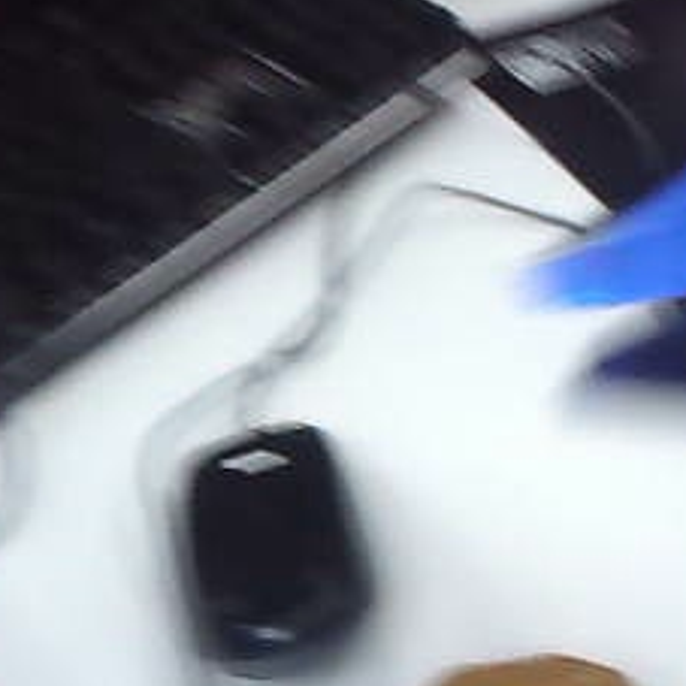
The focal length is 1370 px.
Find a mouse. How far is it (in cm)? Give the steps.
Position in the image: (276, 554)
Edge pixels: (184, 575), (356, 526)
Size in the image = √((356 − 184)² + (575 − 526)²) = 179 px
Physical size ≈ 5.2 cm
Distance = focal length × physical size ÷ size in the image = 1370 × 5.2 ÷ 179 = 39.8 cm
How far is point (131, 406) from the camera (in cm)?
48.9
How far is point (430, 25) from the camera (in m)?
0.604
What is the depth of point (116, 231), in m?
0.502
